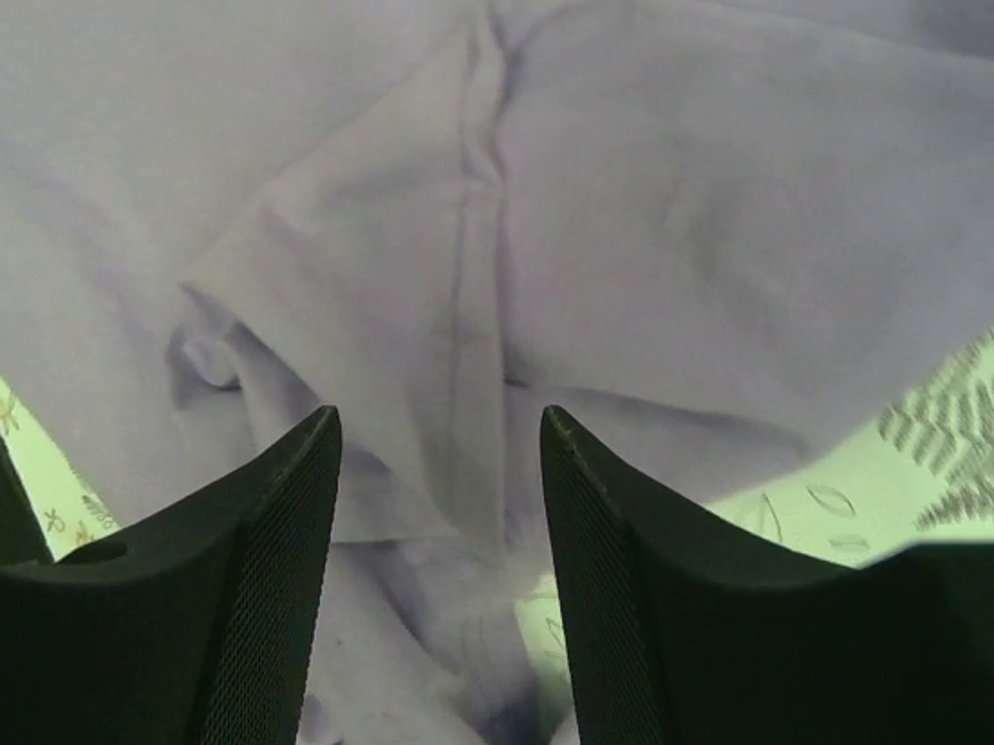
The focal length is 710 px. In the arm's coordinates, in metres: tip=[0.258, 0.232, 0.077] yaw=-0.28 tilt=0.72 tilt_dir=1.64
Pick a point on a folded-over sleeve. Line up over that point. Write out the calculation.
Folded-over sleeve: at (662, 196)
Where the gripper would land: (503, 354)
Gap right in the image ≈ 0.042 m
Gap up in the image ≈ 0.045 m
Image right, in the arm's axes = (cos(yaw), sin(yaw)) = (cos(-0.28), sin(-0.28)) = (0.961, -0.276)
Image up, in the arm's axes = (-sin(yaw), cos(yaw)) = (0.276, 0.961)
Move = gap right × image right + gap up × image up = 0.042 × (0.961, -0.276) + 0.045 × (0.276, 0.961) = (0.053, 0.032) m
Target = tip + move = (0.258, 0.232) + (0.053, 0.032) = (0.311, 0.264) m
Distance to move = √(0.053² + 0.032²) = 0.062 m
Lined up already (within 0.02 m)? 0.062 ≥ 0.02, so no
